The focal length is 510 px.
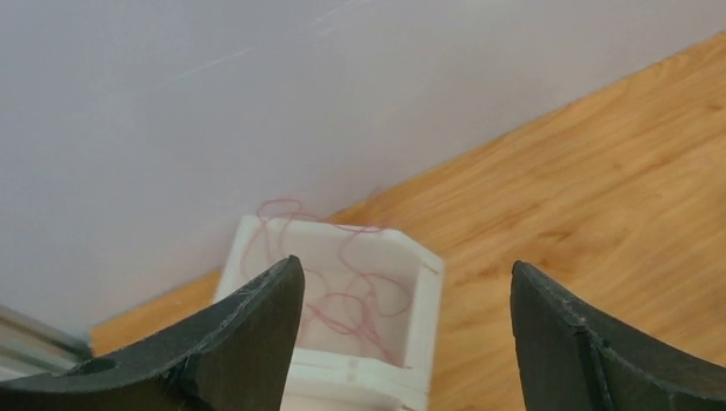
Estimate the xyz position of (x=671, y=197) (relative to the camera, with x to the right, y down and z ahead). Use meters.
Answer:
(0.320, -0.009, 0.499)

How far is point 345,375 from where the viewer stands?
383 millimetres

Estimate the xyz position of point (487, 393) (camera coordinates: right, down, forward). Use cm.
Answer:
(10.9, 16.4, 43.3)

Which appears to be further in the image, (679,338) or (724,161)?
(724,161)

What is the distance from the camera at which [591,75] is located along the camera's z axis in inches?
21.70

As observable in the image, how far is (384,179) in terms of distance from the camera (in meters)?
0.534

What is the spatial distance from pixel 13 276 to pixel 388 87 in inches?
13.05

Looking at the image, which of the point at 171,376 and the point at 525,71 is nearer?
the point at 171,376

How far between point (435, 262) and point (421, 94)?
0.496 ft

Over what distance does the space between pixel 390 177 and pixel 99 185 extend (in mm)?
266

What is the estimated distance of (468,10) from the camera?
0.399 metres

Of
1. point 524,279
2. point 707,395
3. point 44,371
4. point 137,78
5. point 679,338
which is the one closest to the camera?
point 707,395

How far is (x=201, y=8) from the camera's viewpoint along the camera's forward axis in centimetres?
31.2

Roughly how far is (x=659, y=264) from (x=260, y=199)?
0.384m

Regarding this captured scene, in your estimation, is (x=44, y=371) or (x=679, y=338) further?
(x=44, y=371)

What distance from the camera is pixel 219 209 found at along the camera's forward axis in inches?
18.08

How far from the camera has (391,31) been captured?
1.257 feet

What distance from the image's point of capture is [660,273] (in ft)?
1.515

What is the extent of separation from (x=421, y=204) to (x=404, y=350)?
6.66 inches

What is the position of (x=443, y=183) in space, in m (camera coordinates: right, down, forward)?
(0.087, -0.024, 0.546)

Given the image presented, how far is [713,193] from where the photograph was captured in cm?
49.5

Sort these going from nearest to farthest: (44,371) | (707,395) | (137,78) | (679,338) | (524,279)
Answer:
(707,395) → (524,279) → (137,78) → (679,338) → (44,371)

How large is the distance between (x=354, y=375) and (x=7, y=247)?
10.68 inches
